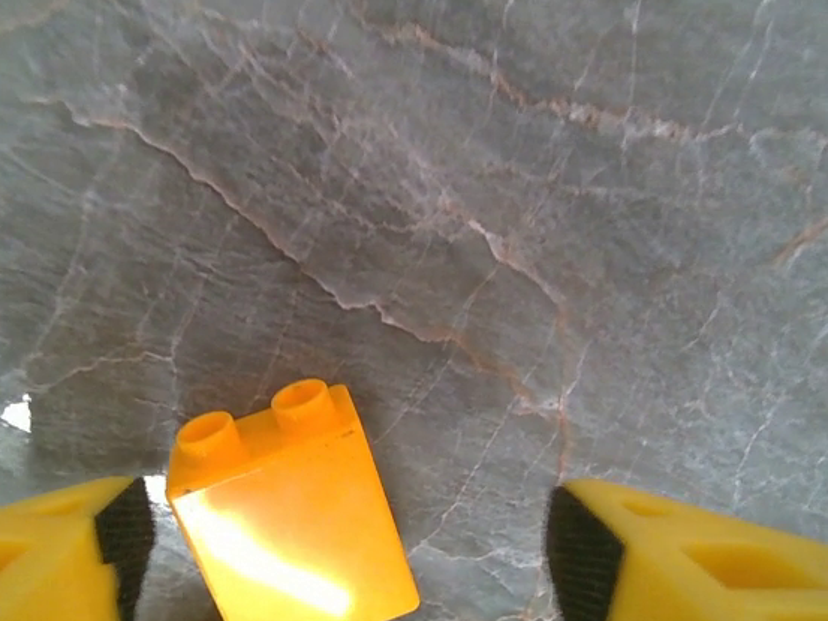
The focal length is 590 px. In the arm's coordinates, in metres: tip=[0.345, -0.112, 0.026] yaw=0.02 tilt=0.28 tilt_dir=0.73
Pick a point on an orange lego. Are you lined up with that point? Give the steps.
Orange lego: at (274, 490)
Where the gripper would land: (349, 506)
Offset right in the image ≈ -0.012 m
Offset up in the image ≈ 0.005 m
Image right, in the arm's axes = (cos(yaw), sin(yaw)) = (cos(0.02), sin(0.02)) = (1.000, 0.020)
Image up, in the arm's axes = (-sin(yaw), cos(yaw)) = (-0.020, 1.000)
Move = offset right × image right + offset up × image up = -0.012 × (1.000, 0.020) + 0.005 × (-0.020, 1.000) = (-0.012, 0.005) m
Target = tip + move = (0.345, -0.112) + (-0.012, 0.005) = (0.333, -0.107) m
Length of the move = √((-0.012)² + 0.005²) = 0.013 m
Lined up (within 0.02 m)? 0.013 < 0.02, so yes
